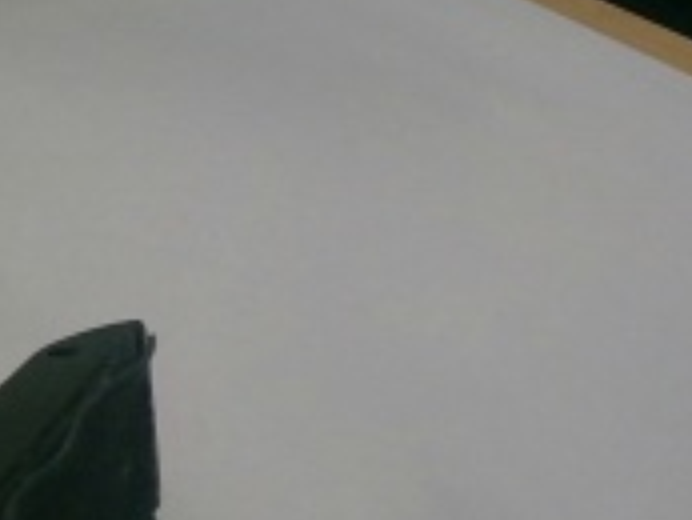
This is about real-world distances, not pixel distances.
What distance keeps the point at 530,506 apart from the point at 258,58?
0.740 ft

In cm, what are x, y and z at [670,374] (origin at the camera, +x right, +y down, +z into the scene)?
(9.5, 3.3, 24.8)

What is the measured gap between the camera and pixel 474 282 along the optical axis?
10.56 inches

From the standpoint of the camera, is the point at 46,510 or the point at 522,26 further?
the point at 522,26

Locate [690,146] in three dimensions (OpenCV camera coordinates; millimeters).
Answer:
(144, -47, 358)

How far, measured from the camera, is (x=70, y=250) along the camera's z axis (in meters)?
0.25

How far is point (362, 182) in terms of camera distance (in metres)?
0.30

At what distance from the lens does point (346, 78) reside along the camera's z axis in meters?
0.36

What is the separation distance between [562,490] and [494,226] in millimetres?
108

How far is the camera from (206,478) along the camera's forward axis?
199mm

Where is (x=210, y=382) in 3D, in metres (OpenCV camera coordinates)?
(-0.034, 0.031, 0.222)

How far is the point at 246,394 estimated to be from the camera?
0.22 m

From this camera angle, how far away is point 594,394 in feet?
0.78

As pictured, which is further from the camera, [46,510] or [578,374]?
[578,374]

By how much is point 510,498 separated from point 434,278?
0.08 meters

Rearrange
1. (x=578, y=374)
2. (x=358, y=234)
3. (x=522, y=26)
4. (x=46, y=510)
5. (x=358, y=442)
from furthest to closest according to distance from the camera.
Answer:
(x=522, y=26)
(x=358, y=234)
(x=578, y=374)
(x=358, y=442)
(x=46, y=510)

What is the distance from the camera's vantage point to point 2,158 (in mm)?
283

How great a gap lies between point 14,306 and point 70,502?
172 millimetres

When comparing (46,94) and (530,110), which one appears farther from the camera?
(530,110)

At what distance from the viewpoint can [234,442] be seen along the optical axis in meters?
0.21

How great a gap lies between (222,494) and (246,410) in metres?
0.03

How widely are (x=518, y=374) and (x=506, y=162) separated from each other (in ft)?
0.37

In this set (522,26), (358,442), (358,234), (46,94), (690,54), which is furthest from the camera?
(690,54)
